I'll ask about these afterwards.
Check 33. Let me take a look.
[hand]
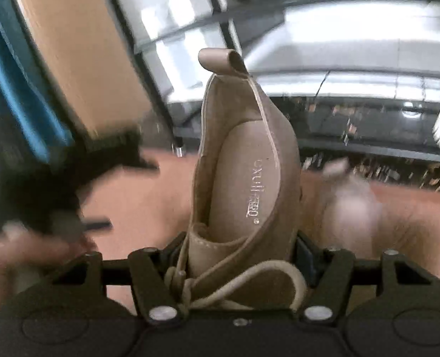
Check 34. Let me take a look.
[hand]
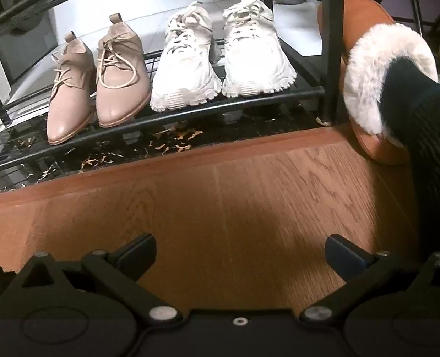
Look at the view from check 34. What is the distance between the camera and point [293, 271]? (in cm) about 21.3 cm
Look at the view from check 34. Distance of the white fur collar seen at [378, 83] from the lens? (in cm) about 22.1 cm
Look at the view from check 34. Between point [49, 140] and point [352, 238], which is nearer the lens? point [352, 238]
